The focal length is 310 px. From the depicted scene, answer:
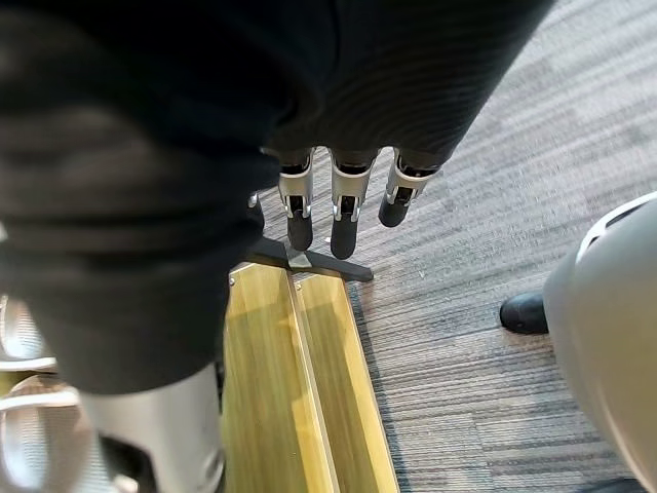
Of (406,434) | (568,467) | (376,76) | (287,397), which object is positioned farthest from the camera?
(406,434)

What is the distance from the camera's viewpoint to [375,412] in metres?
0.500

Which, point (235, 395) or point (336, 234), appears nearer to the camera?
point (336, 234)

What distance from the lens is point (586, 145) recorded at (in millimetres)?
470

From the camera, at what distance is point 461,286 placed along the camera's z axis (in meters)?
0.538

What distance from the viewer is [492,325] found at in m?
0.512

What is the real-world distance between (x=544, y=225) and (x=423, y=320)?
0.246m

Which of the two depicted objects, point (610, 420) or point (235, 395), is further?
point (235, 395)

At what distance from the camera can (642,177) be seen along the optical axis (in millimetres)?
435

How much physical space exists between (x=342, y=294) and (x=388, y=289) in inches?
4.37

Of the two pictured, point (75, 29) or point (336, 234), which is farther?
point (336, 234)

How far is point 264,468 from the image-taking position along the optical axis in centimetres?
34.9

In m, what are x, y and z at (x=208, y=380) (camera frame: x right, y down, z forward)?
(-0.023, 0.026, 0.064)

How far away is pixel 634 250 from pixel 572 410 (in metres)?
0.434

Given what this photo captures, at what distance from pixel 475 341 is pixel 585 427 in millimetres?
182

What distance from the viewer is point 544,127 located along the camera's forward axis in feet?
1.634

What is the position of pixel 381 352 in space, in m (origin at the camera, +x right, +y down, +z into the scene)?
(0.118, 0.185, 0.597)

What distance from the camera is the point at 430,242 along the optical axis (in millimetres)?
568

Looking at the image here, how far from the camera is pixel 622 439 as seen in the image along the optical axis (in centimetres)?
17.0

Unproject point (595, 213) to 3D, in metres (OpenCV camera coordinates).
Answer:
(0.409, -0.065, 0.457)

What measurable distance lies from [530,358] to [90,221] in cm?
59.4

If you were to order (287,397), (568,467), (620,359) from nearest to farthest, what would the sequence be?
(620,359) → (287,397) → (568,467)

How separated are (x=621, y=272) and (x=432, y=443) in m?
0.498
